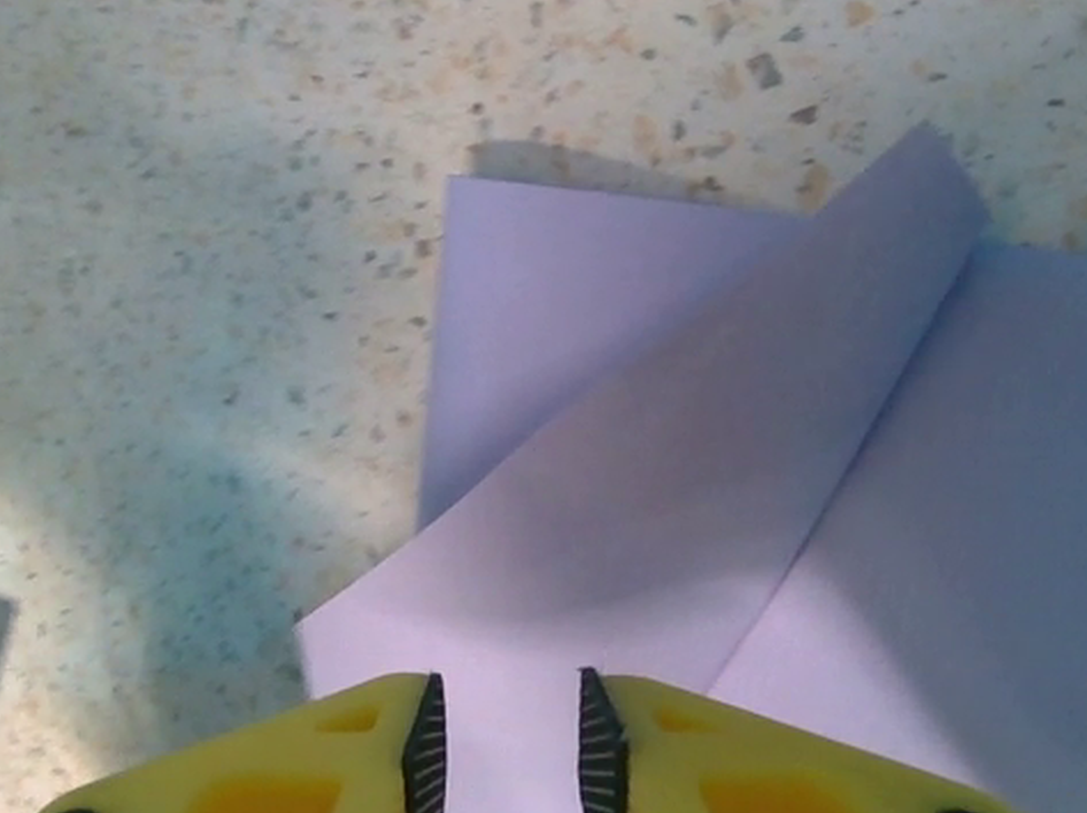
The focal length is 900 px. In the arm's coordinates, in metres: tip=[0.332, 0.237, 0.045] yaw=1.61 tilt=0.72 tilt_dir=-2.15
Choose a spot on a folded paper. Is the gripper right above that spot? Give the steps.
Folded paper: at (844, 469)
Going straight down, the gripper lands at: (668, 619)
Error right in the image ≈ 0.023 m
Error up in the image ≈ 0.023 m
Image right, in the arm's axes = (cos(yaw), sin(yaw)) = (cos(1.61), sin(1.61)) = (-0.039, 0.999)
Image up, in the arm's axes = (-sin(yaw), cos(yaw)) = (-0.999, -0.039)
Move = error right × image right + error up × image up = 0.023 × (-0.039, 0.999) + 0.023 × (-0.999, -0.039) = (-0.024, 0.022) m
Goal = tip + move = (0.332, 0.237) + (-0.024, 0.022) = (0.308, 0.259) m
Distance to move = √((-0.024)² + 0.022²) = 0.033 m
Lined up (within 0.02 m)? 0.033 ≥ 0.02, so no
